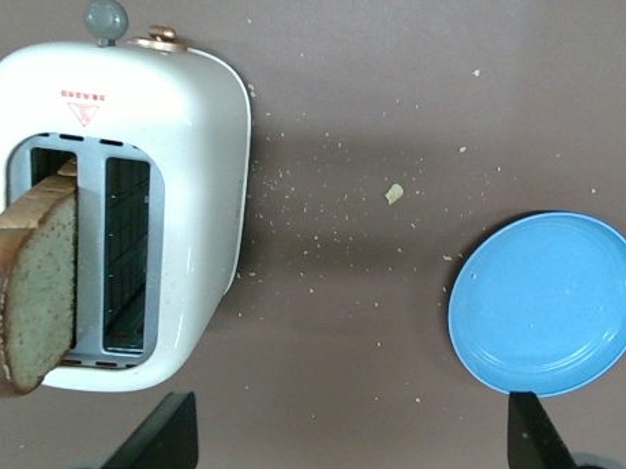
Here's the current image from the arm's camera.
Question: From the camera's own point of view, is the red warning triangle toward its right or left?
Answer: Left.

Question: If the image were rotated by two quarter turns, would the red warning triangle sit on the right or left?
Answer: Right.

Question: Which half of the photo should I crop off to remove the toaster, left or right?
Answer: Left.

